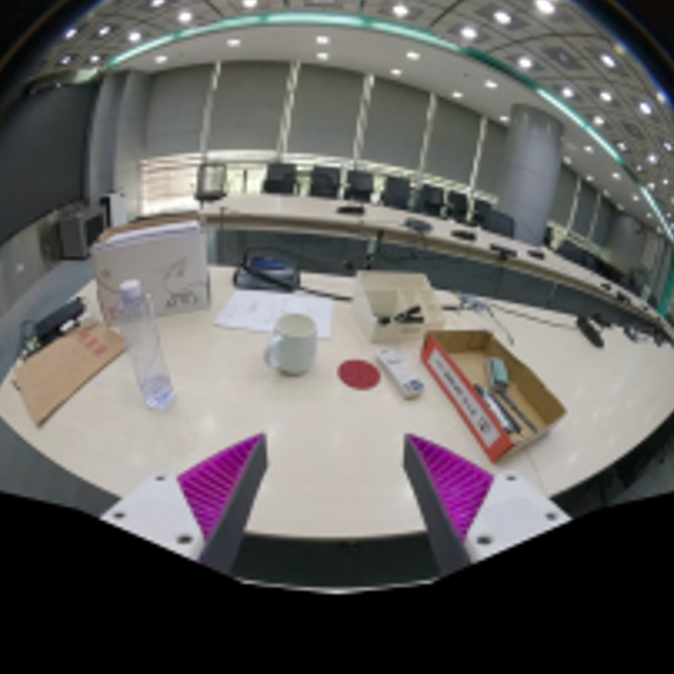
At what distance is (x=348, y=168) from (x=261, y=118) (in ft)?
6.20

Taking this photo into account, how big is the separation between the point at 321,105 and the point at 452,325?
511.0cm

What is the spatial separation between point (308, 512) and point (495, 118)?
7.14 metres

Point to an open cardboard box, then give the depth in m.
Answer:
(488,385), 0.641 m

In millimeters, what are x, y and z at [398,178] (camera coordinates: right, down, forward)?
(1110, -2845, 4613)

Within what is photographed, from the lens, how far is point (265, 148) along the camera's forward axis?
4221mm

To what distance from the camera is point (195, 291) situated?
69.9 centimetres

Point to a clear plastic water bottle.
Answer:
(145, 345)

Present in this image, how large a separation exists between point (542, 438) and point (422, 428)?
307mm

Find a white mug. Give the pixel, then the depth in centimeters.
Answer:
(291, 345), 54.1 centimeters

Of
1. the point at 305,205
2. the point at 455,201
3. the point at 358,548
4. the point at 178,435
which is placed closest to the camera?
the point at 178,435

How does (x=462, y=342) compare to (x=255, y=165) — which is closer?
(x=462, y=342)

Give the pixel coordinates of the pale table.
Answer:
(315,442)

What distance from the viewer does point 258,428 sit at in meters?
0.47

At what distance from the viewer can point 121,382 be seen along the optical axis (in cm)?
47.7

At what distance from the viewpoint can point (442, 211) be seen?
5.12 m

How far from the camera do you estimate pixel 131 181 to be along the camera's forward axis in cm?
344.1

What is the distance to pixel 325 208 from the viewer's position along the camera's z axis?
2.18m

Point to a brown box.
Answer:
[68, 368]

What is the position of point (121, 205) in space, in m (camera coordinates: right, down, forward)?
(-3.207, -1.924, 3.066)

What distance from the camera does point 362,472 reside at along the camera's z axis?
0.43 metres

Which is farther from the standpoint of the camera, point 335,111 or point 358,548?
point 335,111
